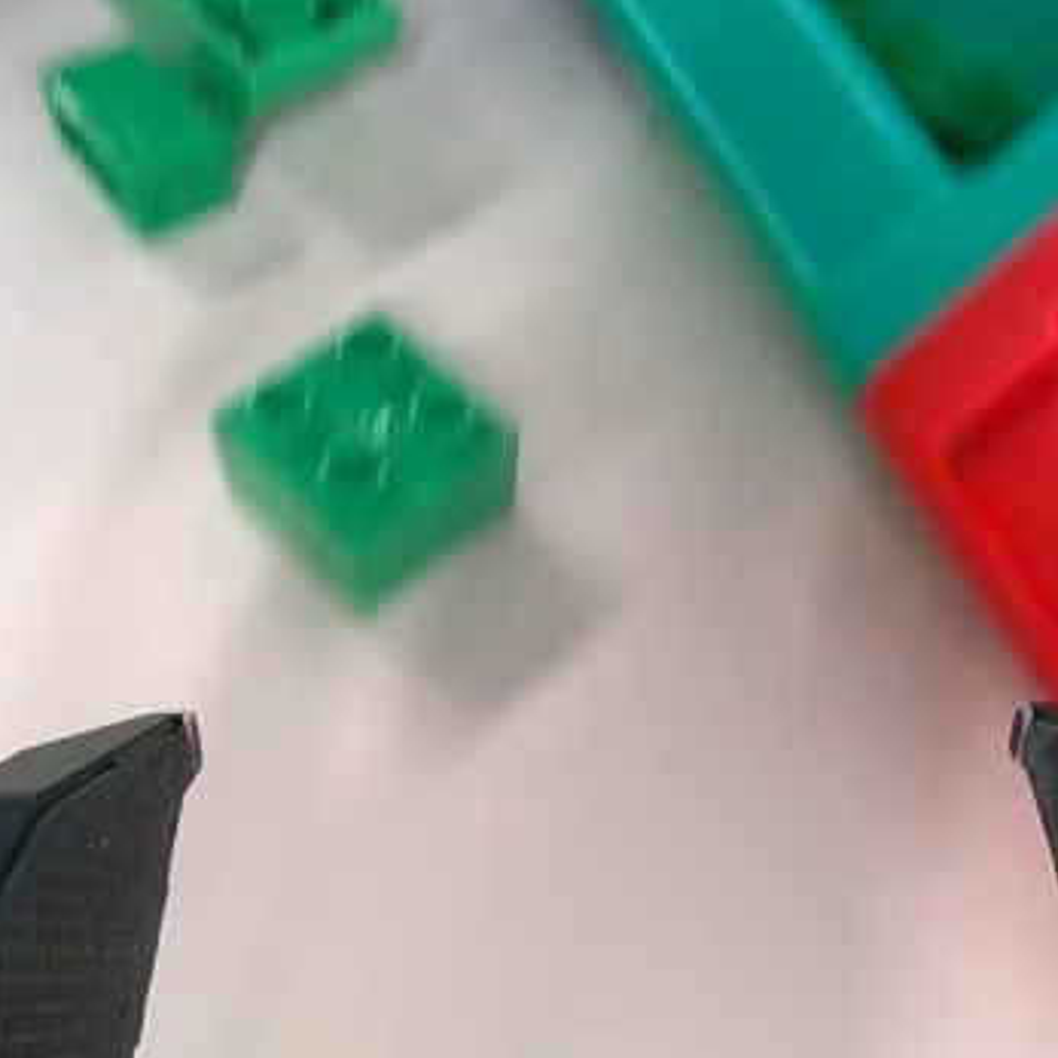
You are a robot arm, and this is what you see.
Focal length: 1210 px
Suppose two copies of the small green brick at pixel (245, 4) slid sideways at the same speed in opposite directions. Which way, right or left, is the one that exits the photo last going?
Answer:
Right
Would a gripper nudging the small green block at pixel (361, 452) straight to the image's closest side edge push it left or right?
Answer:
Left
